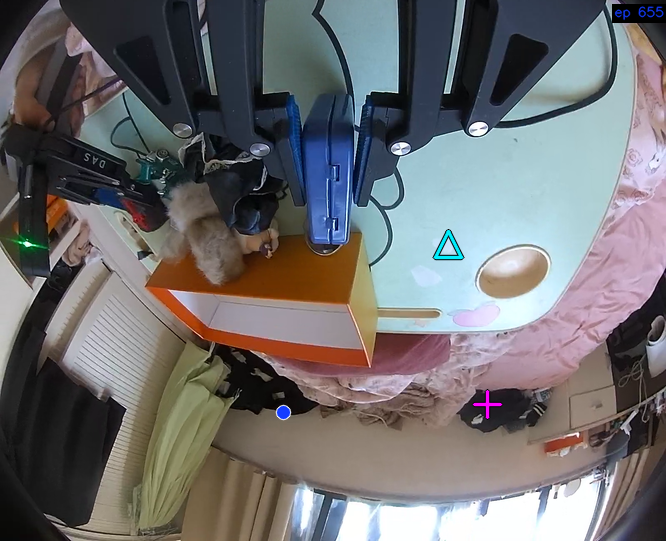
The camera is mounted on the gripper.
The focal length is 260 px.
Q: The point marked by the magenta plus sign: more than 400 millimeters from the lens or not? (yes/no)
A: yes
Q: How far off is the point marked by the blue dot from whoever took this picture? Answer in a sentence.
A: Its depth is about 1229 millimeters.
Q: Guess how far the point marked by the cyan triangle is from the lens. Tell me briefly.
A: 190 millimeters from the camera.
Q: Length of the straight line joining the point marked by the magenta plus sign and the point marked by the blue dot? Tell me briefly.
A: About 1068 millimeters.
